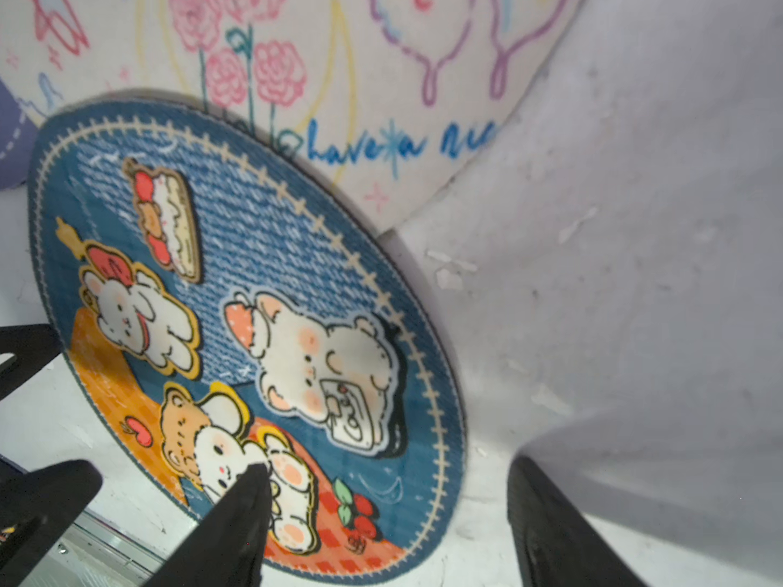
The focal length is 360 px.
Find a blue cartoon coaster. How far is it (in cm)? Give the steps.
Position in the image: (251, 344)
Endpoints: (55, 116), (427, 555)
Size in the image = √((427 − 55)² + (555 − 116)²) = 575 px
Actual size ≈ 17.3 cm
Depth = focal length × actual size ÷ size in the image = 360 × 17.3 ÷ 575 = 10.8 cm
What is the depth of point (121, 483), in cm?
20.7
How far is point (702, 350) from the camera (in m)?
0.07
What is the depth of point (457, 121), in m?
0.07
